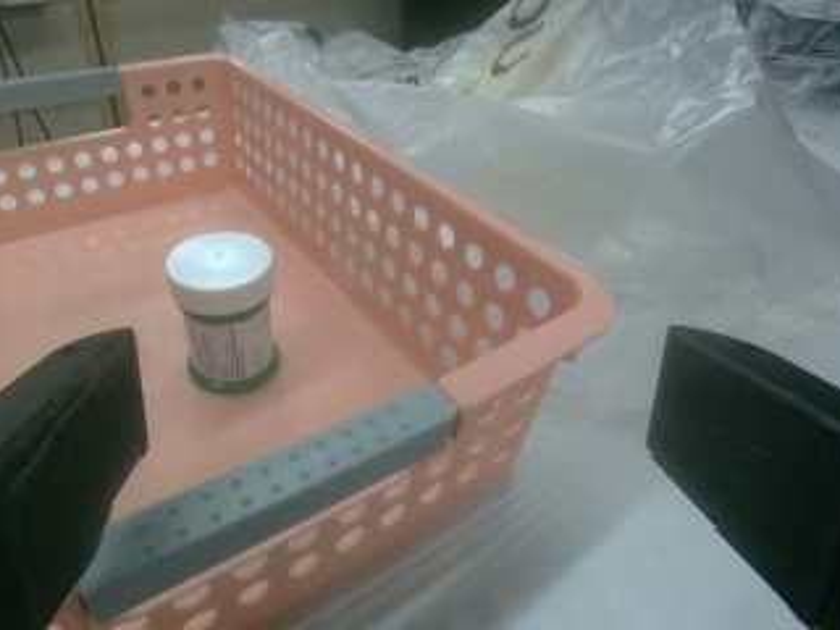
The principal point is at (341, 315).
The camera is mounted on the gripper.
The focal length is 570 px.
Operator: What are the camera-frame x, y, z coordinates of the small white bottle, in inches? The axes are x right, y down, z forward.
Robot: -1.8, -0.8, 8.4
